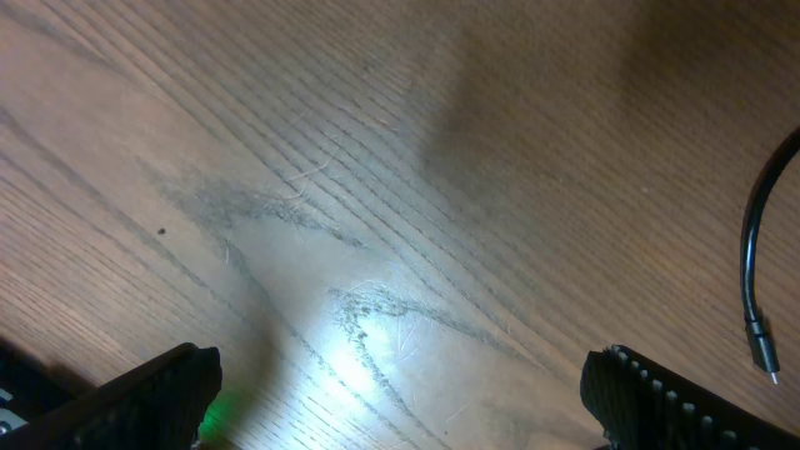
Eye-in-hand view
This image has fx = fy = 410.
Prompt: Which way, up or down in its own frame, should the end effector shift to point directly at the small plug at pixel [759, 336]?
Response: down

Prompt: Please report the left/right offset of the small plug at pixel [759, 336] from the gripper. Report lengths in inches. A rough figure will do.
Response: right: 7

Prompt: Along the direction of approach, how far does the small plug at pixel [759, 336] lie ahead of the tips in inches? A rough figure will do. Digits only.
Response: 3

